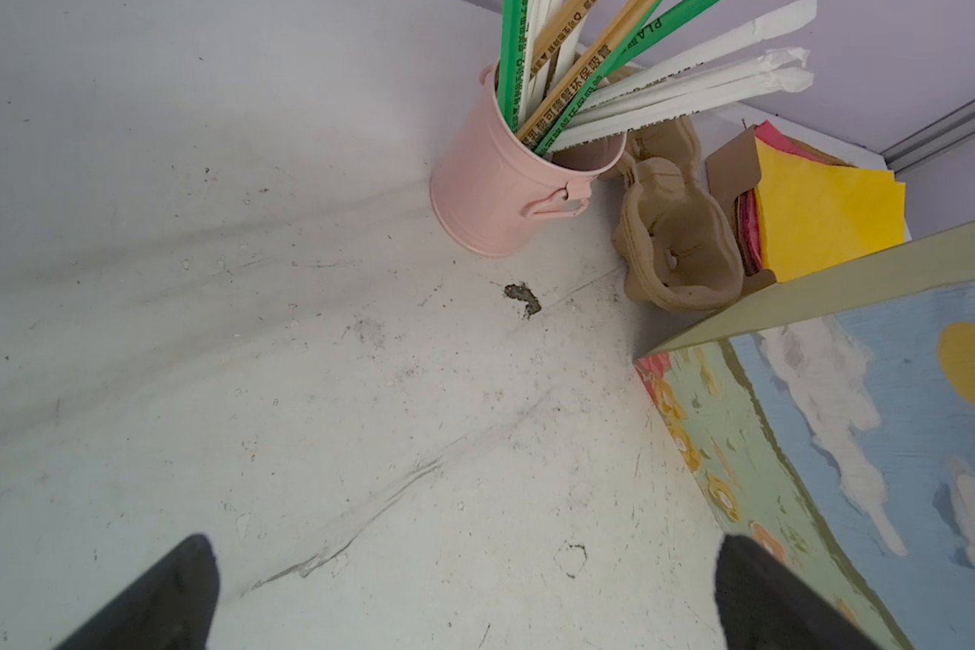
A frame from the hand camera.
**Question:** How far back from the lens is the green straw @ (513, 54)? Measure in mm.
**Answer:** Roughly 258 mm

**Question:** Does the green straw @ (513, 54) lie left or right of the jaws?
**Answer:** Right

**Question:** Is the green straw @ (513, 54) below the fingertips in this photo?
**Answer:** No

